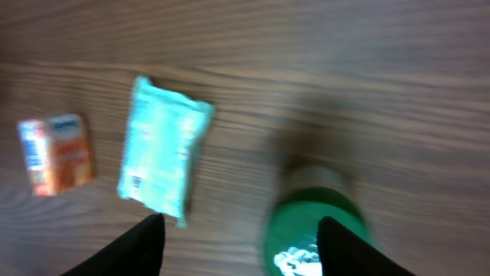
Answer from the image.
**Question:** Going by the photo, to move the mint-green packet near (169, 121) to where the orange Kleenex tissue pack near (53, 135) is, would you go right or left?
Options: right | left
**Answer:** left

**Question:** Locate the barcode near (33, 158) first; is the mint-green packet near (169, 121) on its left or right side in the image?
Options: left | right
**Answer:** right

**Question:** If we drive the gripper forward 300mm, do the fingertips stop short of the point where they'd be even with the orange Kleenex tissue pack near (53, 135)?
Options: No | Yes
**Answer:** No

